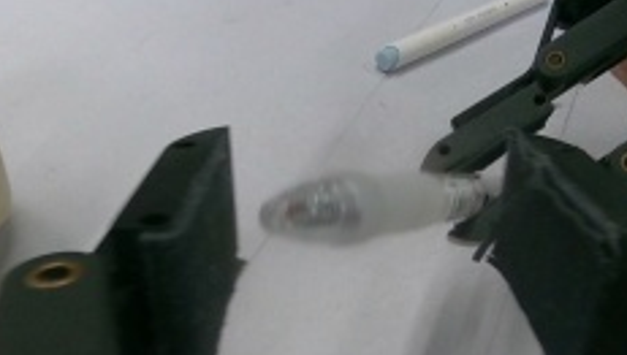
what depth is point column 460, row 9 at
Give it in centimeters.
Depth: 35.9cm.
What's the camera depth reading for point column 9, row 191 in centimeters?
It's 20.5cm away.
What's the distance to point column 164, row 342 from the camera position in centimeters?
It's roughly 8.3cm from the lens.
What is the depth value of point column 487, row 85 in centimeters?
I'd estimate 31.2cm.
